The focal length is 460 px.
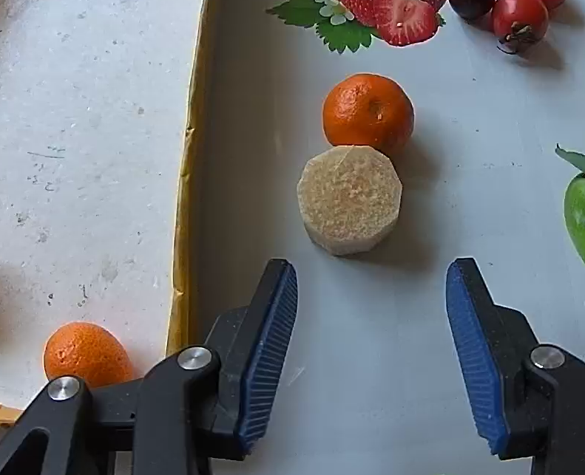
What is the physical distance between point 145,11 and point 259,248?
0.134 meters

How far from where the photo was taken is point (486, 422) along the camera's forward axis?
75mm

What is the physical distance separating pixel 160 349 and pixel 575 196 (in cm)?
18.9

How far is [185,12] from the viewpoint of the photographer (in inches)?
7.97

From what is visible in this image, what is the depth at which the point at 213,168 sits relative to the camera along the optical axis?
189 mm

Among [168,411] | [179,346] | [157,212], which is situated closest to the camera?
[168,411]

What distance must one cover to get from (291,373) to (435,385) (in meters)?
0.055

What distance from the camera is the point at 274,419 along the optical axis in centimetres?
16.7

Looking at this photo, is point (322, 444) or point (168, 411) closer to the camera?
point (168, 411)

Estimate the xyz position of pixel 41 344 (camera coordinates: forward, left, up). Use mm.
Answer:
(175, 110, -51)

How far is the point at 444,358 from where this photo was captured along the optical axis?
0.551 ft

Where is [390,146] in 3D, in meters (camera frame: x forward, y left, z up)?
(0.170, -0.038, 0.035)

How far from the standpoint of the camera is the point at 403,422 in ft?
0.537

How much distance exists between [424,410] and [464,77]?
151 mm

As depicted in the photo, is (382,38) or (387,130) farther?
(382,38)

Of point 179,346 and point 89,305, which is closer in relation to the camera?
point 179,346

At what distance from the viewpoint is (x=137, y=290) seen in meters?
0.178

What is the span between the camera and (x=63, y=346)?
14.6cm

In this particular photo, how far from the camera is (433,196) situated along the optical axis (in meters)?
0.183

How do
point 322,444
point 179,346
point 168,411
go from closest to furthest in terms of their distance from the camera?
point 168,411 < point 179,346 < point 322,444

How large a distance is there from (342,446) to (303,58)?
168mm

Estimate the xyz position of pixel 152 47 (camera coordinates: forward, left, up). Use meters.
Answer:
(0.199, 0.070, 0.087)
